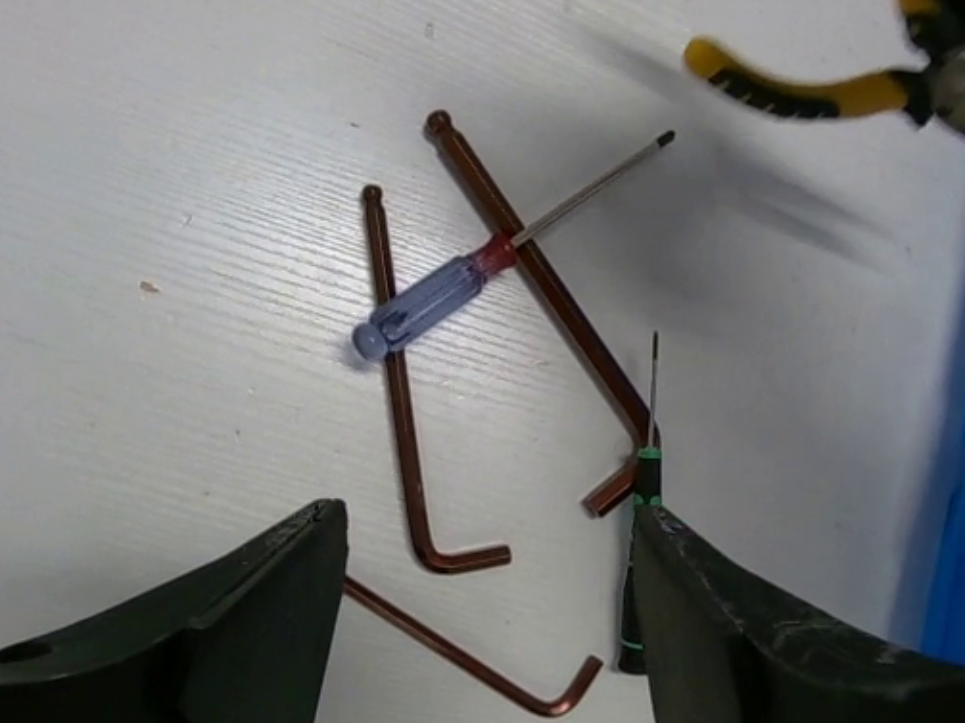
**If a tool sweeps the thin silver shaft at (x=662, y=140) rightward in the camera image, does the thin silver shaft get closer to the hex key at (x=447, y=562)?
1. no
2. yes**
1. no

**After swapping the positions of the thin silver shaft and the hex key at (x=447, y=562) in an editor, which side of the thin silver shaft is the hex key at (x=447, y=562) on, left or right?
1. left
2. right**
2. right

